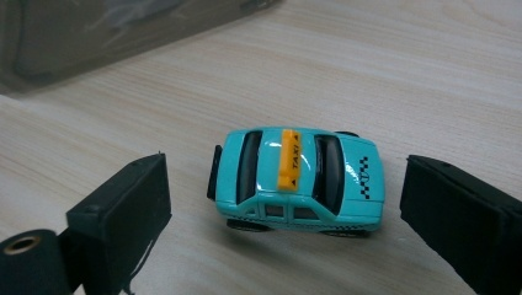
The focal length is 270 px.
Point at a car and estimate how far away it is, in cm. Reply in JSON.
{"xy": [296, 181], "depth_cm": 8.3}
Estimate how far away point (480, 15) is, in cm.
14.5
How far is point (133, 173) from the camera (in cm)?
7.3
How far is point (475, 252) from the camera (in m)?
0.063
